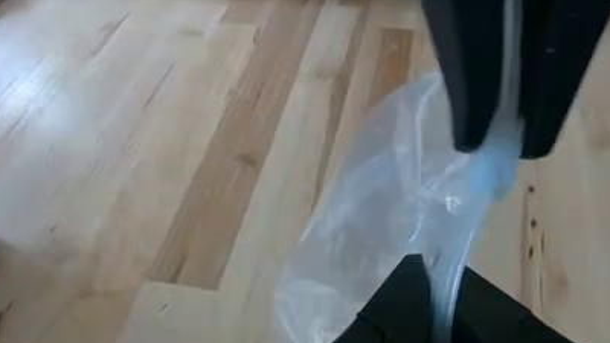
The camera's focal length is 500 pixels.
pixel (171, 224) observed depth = 32.6 cm.
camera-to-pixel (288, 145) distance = 35.8 cm.
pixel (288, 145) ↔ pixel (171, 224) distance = 9.5 cm.
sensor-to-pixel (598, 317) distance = 24.8 cm.
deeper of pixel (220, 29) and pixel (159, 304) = Pixel (220, 29).
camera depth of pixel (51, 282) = 30.9 cm.
